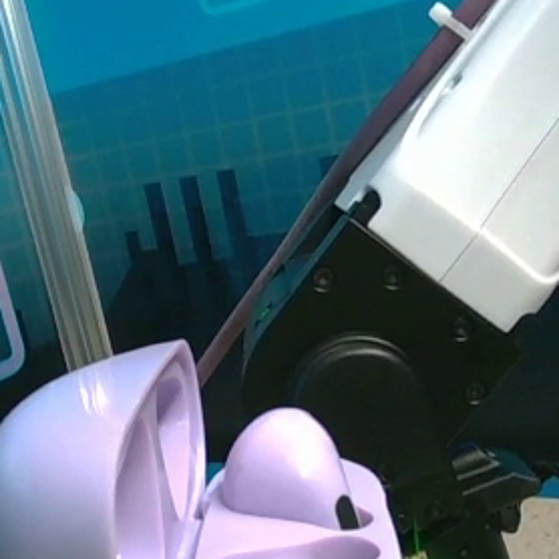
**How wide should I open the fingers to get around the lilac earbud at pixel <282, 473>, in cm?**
1.2

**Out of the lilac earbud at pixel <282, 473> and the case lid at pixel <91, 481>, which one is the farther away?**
lilac earbud

